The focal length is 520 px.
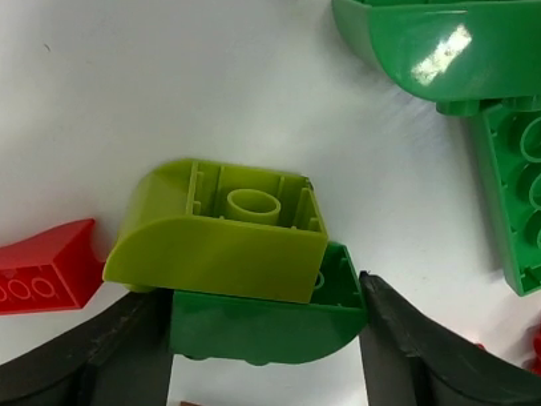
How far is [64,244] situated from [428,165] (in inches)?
3.93

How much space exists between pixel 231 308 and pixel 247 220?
0.069 feet

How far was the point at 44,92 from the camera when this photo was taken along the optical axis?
12.8 cm

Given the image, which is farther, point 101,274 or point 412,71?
point 101,274

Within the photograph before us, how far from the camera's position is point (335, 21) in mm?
127

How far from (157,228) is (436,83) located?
2.56 inches

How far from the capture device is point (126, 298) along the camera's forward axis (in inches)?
4.79

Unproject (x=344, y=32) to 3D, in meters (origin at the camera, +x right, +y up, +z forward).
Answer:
(0.017, 0.039, 0.121)

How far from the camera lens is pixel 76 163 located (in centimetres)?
13.6

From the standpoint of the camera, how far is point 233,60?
5.09 inches

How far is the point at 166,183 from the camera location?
0.424ft

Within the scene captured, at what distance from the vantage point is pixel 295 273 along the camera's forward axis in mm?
118

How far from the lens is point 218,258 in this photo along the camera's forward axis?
0.378 feet

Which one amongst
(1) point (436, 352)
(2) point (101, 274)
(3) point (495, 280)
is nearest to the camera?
(1) point (436, 352)

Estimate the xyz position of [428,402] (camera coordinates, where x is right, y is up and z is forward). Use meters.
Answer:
(0.023, -0.029, 0.074)

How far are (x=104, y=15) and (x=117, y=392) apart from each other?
83 mm

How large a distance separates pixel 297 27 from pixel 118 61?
0.143 feet

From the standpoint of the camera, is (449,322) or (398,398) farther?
(449,322)

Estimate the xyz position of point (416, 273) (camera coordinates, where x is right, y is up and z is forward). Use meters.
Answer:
(0.046, -0.022, 0.163)

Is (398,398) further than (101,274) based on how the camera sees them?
No

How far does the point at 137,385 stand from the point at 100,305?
5.5 cm

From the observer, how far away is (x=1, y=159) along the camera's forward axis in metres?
0.133

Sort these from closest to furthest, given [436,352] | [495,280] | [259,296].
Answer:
[436,352]
[259,296]
[495,280]
